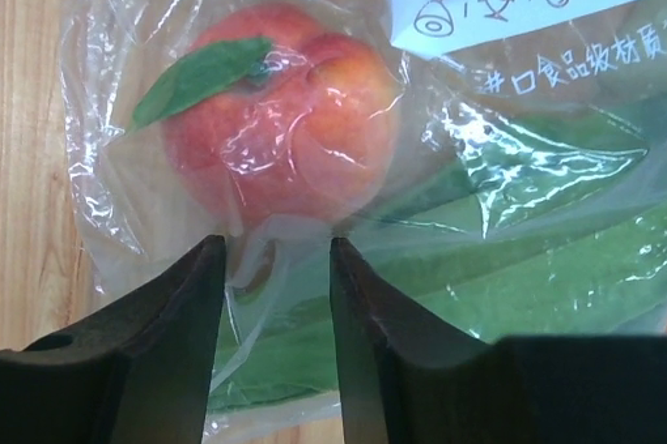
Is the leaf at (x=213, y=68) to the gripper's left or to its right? left
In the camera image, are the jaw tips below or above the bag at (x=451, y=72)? below
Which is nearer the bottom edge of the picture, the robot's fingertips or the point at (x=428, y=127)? the robot's fingertips
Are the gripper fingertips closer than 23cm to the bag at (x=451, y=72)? yes
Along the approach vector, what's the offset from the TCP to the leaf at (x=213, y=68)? 5.4cm
